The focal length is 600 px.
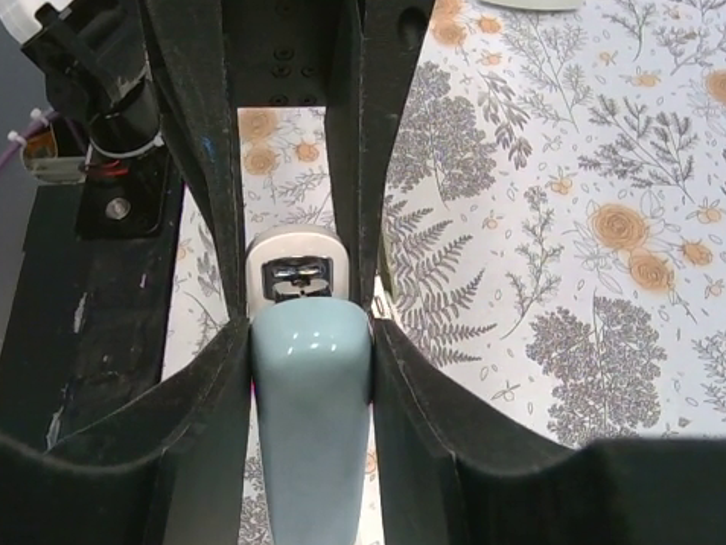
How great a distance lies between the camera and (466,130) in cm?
50.3

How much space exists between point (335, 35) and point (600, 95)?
0.405m

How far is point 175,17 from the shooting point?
13.5 cm

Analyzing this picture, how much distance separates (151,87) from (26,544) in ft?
1.567

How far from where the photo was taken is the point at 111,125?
1.465 feet

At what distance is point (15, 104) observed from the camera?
0.530 m

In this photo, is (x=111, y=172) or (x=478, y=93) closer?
(x=111, y=172)

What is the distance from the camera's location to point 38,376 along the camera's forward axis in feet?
1.339

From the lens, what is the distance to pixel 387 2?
14.5 centimetres

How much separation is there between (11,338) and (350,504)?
363 mm

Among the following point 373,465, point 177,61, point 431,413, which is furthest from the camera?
point 373,465

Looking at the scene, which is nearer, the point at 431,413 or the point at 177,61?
the point at 431,413

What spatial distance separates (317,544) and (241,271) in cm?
8.3

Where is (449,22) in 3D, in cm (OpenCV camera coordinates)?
(8.2, -23.7, 56.4)

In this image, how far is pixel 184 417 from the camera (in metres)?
0.083

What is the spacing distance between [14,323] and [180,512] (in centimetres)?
43.6

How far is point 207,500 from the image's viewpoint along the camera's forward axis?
7.8cm

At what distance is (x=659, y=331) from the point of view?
0.420m

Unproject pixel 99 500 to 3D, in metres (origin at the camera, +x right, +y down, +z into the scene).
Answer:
(-0.020, 0.018, 0.045)

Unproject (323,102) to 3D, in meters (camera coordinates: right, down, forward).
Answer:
(-0.014, -0.060, 0.208)

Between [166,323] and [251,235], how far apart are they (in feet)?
0.304

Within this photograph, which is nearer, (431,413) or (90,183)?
(431,413)

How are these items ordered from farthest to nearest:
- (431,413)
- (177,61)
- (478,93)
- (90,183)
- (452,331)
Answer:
(478,93) → (90,183) → (452,331) → (177,61) → (431,413)
